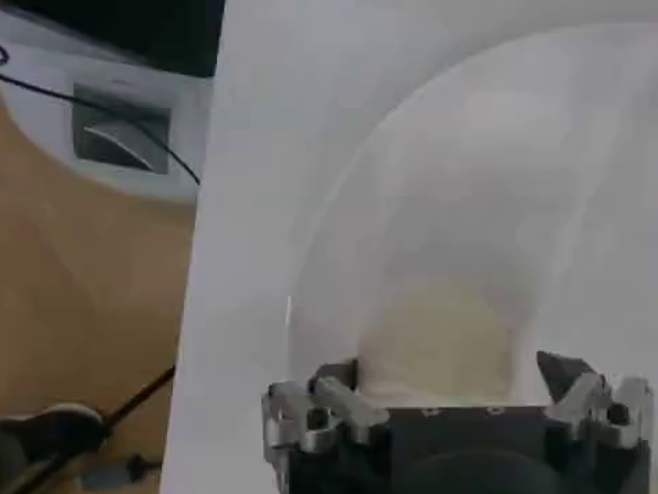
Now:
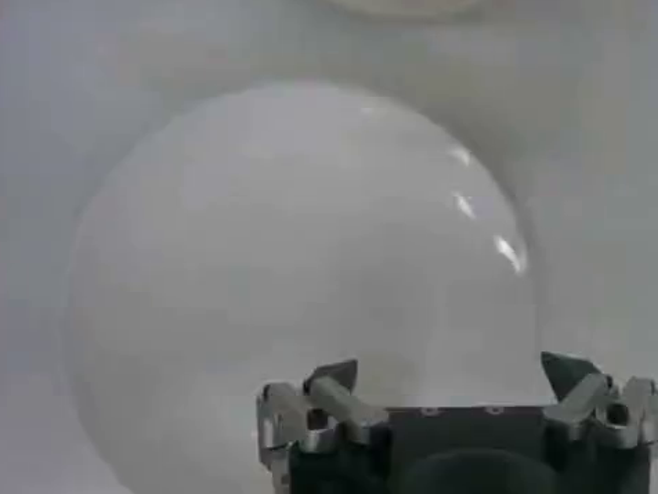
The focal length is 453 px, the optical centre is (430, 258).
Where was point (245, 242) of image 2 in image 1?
[517, 249]
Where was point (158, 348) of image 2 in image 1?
[391, 368]
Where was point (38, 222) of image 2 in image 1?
[272, 183]
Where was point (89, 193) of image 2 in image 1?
[331, 153]
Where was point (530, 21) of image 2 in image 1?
out of view
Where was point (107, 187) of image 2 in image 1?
[363, 154]
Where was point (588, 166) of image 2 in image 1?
out of view
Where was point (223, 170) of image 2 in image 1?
[508, 146]
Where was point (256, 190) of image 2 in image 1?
[545, 178]
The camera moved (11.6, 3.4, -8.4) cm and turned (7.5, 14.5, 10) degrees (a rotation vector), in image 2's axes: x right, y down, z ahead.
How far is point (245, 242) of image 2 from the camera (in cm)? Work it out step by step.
Same point in image 1: (517, 249)
Lens distortion: small
Corrected for the turn = (517, 249) rotated by (-7.5, -14.5, -10) degrees = (404, 303)
Disparity in x = 404 − 245 = 159 px
Pixels from centre = 404 − 430 = -26 px
Depth = (focal length × move right − pixels from centre × move ahead) / disparity = (453 × 11.6 − (-26) × (-8.4)) / 159 = (5254.8 − 218.4) / 159 = 5036.4 / 159 = 31.7 cm
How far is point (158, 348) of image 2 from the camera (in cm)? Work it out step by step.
Same point in image 1: (391, 368)
Lens distortion: small
Corrected for the turn = (391, 368) rotated by (-7.5, -14.5, -10) degrees = (294, 457)
Disparity in x = 294 − 158 = 136 px
Pixels from centre = 294 − 430 = -136 px
Depth = (focal length × move right − pixels from centre × move ahead) / disparity = (453 × 11.6 − (-136) × (-8.4)) / 136 = (5254.8 − 1142.4) / 136 = 4112.4 / 136 = 30.2 cm
